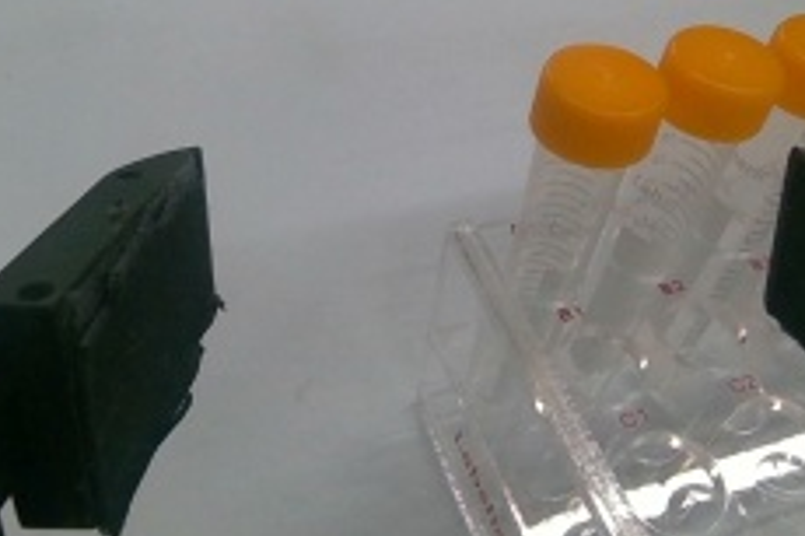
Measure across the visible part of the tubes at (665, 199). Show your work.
Real size ~ 6.3 cm
Endpoints: (606, 334), (740, 33)
Size in the image = sqrt((740 - 606)**2 + (334 - 33)**2) = 329 px
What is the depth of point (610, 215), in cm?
15.0
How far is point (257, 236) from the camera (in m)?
0.251
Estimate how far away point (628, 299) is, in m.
0.157
